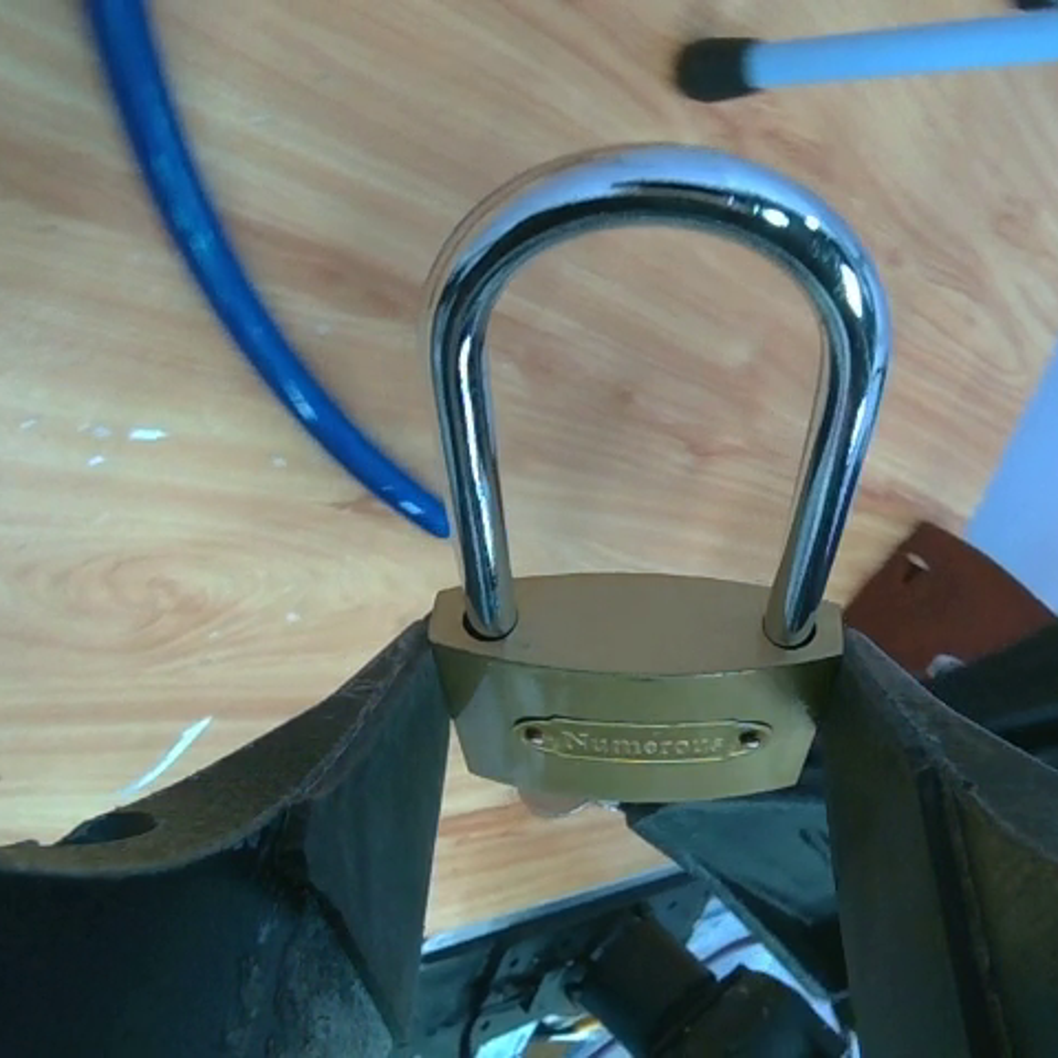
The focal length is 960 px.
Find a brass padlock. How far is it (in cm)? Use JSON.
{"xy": [635, 695], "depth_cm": 12.3}
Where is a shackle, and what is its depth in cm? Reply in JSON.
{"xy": [699, 188], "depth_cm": 8.6}
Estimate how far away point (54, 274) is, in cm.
21.2
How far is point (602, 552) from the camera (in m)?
0.401
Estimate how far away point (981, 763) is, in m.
0.093
